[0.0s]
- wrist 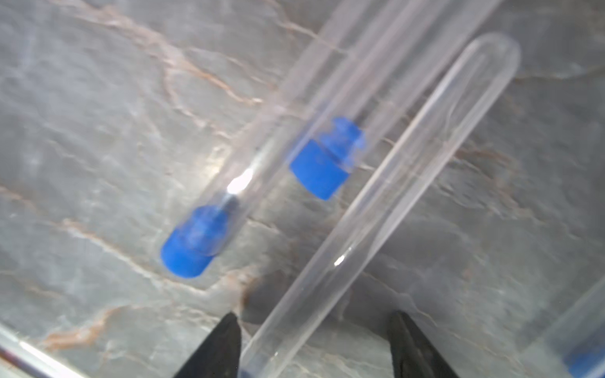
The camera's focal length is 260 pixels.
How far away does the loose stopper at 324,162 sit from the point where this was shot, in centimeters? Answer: 7.8 centimeters
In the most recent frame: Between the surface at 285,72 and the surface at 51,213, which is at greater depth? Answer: The surface at 51,213
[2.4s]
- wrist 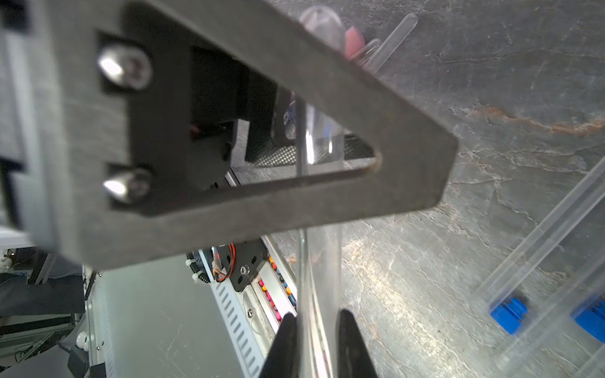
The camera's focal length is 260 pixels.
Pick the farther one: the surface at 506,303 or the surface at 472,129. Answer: The surface at 472,129
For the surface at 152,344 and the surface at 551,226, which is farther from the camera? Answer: The surface at 152,344
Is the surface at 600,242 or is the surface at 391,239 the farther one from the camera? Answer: The surface at 391,239
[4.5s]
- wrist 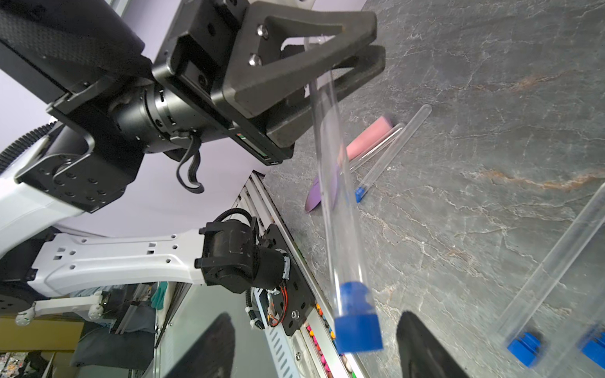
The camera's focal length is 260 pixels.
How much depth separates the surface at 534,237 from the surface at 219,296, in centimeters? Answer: 39.7 centimeters
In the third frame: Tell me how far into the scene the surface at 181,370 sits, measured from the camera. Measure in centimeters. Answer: 7.1 centimeters
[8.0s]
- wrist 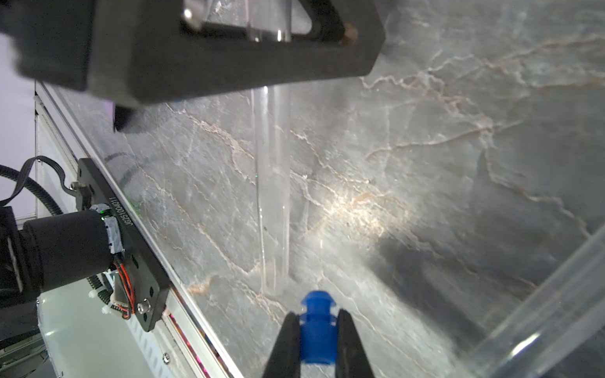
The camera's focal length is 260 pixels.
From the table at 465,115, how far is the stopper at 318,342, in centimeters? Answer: 8.7 centimeters
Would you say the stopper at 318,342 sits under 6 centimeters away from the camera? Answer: No
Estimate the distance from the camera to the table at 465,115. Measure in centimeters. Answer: 9.0 centimeters
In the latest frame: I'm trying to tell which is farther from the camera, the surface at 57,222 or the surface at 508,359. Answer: The surface at 57,222
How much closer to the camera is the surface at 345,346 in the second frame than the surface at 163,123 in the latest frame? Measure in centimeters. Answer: 13.9 centimeters
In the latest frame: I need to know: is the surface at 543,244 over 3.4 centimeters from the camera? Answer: Yes
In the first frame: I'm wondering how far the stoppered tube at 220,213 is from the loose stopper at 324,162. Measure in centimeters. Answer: 4.1 centimeters
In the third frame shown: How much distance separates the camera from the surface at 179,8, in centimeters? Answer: 13.5 centimeters
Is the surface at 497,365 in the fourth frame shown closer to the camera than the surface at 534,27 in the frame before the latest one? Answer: Yes
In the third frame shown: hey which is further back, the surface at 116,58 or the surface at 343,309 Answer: The surface at 116,58
